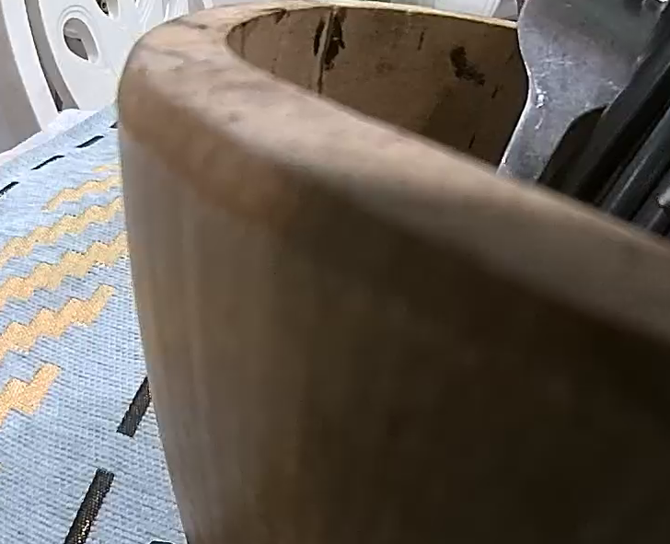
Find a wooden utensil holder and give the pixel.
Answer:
(523, 430)

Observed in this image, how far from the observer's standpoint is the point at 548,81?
2.99 inches

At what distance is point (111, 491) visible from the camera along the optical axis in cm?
13.7

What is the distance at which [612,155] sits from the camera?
0.229ft

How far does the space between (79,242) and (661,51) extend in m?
0.212

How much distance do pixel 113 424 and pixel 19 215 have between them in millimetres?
127

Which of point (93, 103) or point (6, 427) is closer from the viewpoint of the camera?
point (6, 427)

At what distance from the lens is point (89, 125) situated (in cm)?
31.9

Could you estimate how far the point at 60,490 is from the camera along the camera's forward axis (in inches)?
5.29

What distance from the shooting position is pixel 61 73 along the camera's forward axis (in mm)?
409

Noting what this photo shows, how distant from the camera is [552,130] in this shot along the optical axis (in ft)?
0.245

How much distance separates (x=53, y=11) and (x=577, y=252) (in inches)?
19.27

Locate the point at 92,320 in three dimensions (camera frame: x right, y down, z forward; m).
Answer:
(-0.085, 0.014, 0.186)

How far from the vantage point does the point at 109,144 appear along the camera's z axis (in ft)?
0.974

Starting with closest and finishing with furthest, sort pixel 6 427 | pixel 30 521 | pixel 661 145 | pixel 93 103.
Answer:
1. pixel 661 145
2. pixel 30 521
3. pixel 6 427
4. pixel 93 103

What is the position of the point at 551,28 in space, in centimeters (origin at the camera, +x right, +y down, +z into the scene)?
(3.1, -3.9, 7.7)

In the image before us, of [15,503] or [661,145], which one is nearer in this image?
[661,145]

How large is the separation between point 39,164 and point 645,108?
28.6 centimetres
